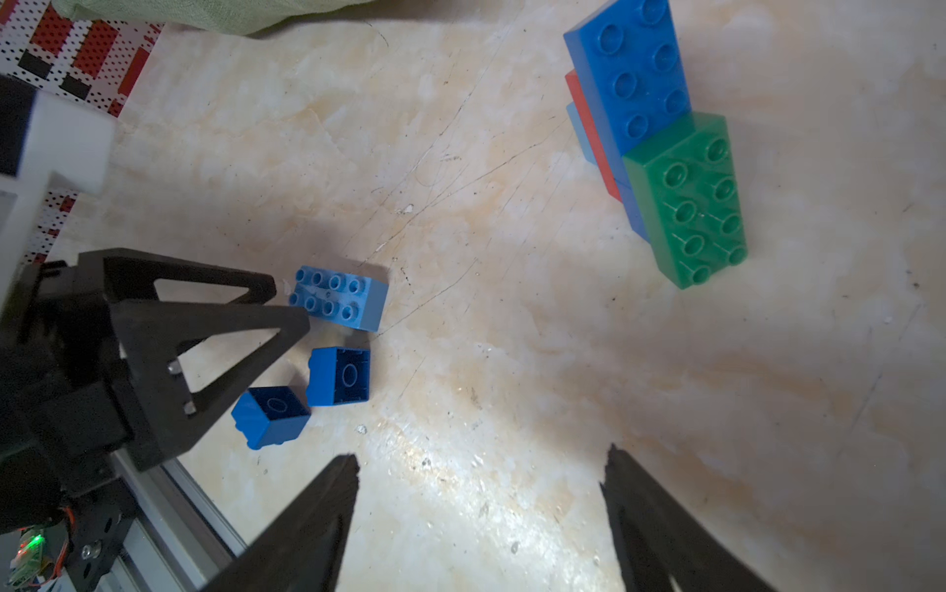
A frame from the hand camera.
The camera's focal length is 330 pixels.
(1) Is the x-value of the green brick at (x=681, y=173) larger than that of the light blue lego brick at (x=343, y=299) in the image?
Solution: yes
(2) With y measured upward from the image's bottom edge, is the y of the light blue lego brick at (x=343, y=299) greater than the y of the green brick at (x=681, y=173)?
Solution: no
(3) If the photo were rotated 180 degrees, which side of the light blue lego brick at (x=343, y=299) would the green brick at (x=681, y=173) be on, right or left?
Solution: left
